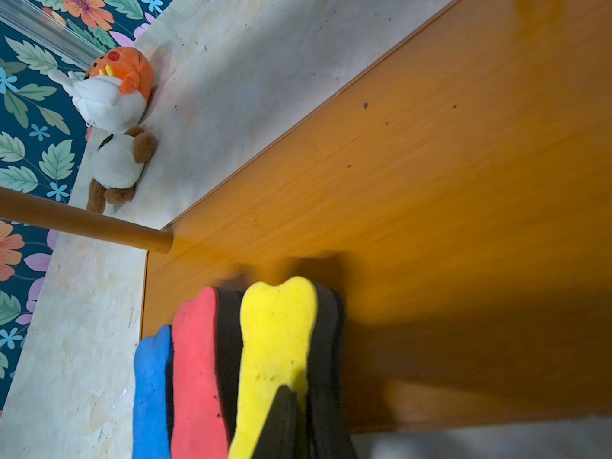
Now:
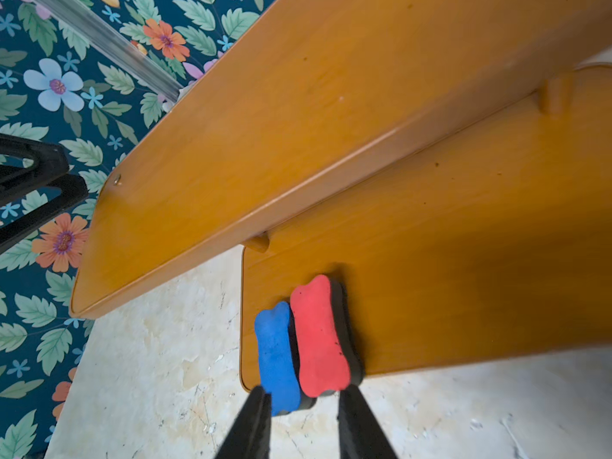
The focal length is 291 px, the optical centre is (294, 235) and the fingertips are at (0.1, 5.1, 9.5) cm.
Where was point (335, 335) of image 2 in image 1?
[215, 383]
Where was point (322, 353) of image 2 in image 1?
[199, 412]
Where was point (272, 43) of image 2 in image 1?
out of view
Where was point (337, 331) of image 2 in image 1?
[218, 376]
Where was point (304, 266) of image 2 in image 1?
[206, 270]
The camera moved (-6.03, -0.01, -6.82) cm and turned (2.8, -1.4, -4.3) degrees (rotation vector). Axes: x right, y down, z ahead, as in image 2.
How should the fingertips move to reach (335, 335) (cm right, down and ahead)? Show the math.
Same point in image 1: (215, 383)
Lens distortion: small
Without the rotation = (215, 383) rotated by (-2.8, 1.4, 4.3) degrees = (209, 394)
Disparity in x = 209 - 335 = -126 px
Pixels from centre = 209 - 294 = -85 px
Depth = (focal length × move right - pixels from centre × move ahead) / disparity = (291 × (-6.03) - (-85) × (-6.82)) / (-126) = (-1754.73 - 579.7) / (-126) = -2334.43 / (-126) = 18.5 cm
Right of the camera ≈ 2.6 cm
Down from the camera ≈ 6.0 cm
From the fingertips = (right, down, depth) - fingertips = (2.6, 6.0, 18.5) - (0.1, 5.1, 9.5) = (2.5, 0.9, 9.0) cm
Would closing now pinch that exact spot? no
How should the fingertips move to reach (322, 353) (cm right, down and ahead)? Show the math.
Same point in image 1: (199, 412)
Lens distortion: small
Without the rotation = (199, 412) rotated by (-2.8, 1.4, 4.3) degrees = (190, 423)
Disparity in x = 190 - 322 = -132 px
Pixels from centre = 190 - 294 = -104 px
Depth = (focal length × move right - pixels from centre × move ahead) / disparity = (291 × (-6.03) - (-104) × (-6.82)) / (-132) = (-1754.73 - 709.28) / (-132) = -2464.01 / (-132) = 18.7 cm
Right of the camera ≈ 1.8 cm
Down from the camera ≈ 7.1 cm
From the fingertips = (right, down, depth) - fingertips = (1.8, 7.1, 18.7) - (0.1, 5.1, 9.5) = (1.7, 2.0, 9.2) cm
Would closing now pinch that exact spot? no
